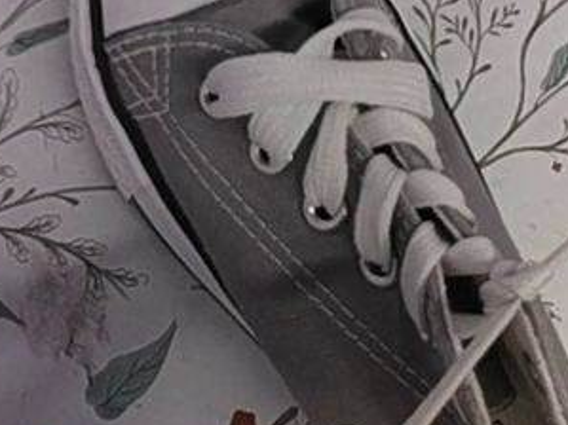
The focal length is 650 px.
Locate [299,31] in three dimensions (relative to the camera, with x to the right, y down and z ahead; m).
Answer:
(0.003, -0.041, 0.141)

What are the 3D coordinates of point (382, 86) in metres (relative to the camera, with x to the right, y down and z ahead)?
(0.020, -0.025, 0.127)

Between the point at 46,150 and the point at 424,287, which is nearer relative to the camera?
the point at 424,287

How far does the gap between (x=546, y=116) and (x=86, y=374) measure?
0.541 ft

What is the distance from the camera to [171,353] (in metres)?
0.17

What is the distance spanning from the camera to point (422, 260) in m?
0.12

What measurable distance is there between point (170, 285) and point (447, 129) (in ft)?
0.27

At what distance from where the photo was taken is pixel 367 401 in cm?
12.7

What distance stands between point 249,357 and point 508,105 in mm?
116

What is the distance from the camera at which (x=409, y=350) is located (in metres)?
0.12

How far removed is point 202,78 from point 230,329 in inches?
2.77

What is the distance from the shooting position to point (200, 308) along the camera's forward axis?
171 mm

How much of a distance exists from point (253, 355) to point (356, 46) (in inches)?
3.39

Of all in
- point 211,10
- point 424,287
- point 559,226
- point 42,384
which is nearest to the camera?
point 424,287

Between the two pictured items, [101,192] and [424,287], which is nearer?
[424,287]

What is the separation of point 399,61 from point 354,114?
16 millimetres

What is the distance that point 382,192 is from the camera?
121mm

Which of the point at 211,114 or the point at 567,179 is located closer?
the point at 211,114

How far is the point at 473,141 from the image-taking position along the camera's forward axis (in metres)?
0.20

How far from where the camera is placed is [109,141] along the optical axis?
15.2 centimetres

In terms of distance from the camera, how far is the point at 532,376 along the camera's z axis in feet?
0.40

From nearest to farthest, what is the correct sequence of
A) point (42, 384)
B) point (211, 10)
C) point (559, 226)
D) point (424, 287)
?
point (424, 287), point (211, 10), point (42, 384), point (559, 226)

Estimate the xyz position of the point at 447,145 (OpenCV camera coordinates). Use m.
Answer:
(0.039, -0.016, 0.150)
